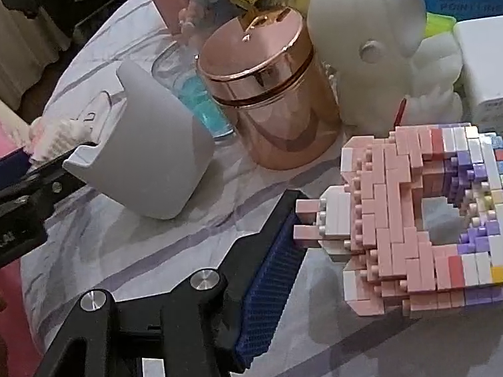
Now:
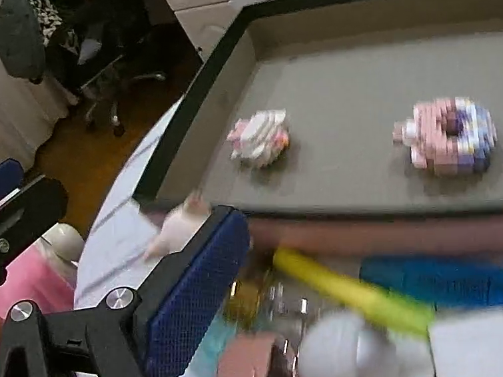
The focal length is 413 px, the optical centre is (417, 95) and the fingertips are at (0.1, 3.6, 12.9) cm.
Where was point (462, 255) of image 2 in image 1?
out of view
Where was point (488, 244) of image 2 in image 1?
out of view
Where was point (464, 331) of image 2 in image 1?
[491, 22]
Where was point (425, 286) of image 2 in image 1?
[449, 9]
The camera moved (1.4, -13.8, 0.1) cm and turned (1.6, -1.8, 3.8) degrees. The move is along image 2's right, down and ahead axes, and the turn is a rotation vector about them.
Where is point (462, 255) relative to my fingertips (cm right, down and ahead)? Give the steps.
In image 1: out of view, so can't triangulate
Depth by eye ≈ 20.9 cm
Right of the camera ≈ 2.4 cm
Down from the camera ≈ 8.6 cm
Offset = (right, down, depth) − fingertips = (2.4, 8.6, 20.9) − (0.1, 3.6, 12.9) = (2.3, 5.0, 8.0) cm
Is that point where the fingertips would close? no
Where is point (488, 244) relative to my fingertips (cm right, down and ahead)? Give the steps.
In image 1: out of view, so can't triangulate
Depth by eye ≈ 20.0 cm
Right of the camera ≈ 3.6 cm
Down from the camera ≈ 7.6 cm
Offset = (right, down, depth) − fingertips = (3.6, 7.6, 20.0) − (0.1, 3.6, 12.9) = (3.5, 4.0, 7.1) cm
Is that point where the fingertips would close? no
